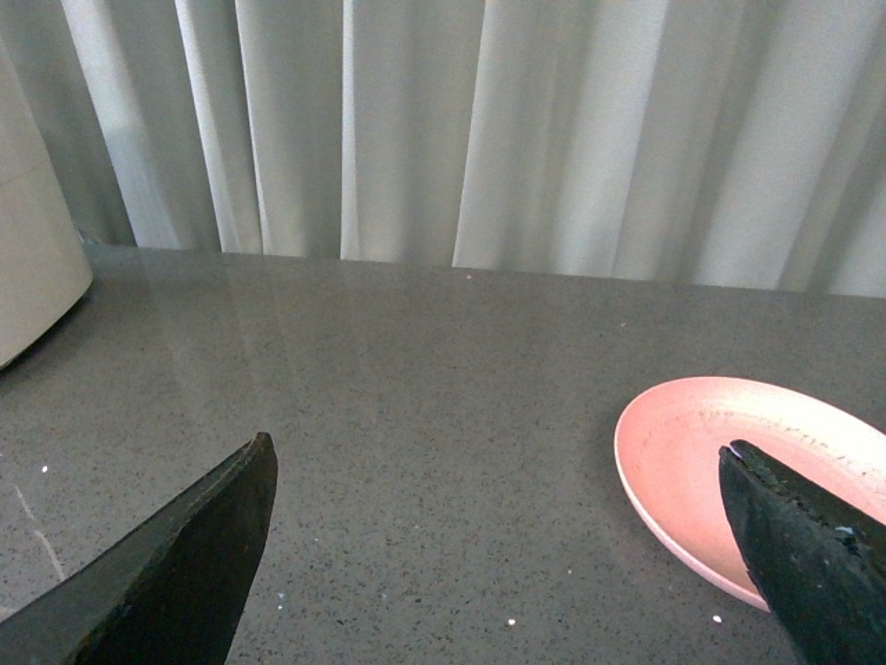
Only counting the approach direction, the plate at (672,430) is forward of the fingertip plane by 11.0 inches.
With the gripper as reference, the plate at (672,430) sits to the right.
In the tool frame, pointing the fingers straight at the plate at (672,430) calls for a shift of 7.2 inches right and 8.8 inches down.
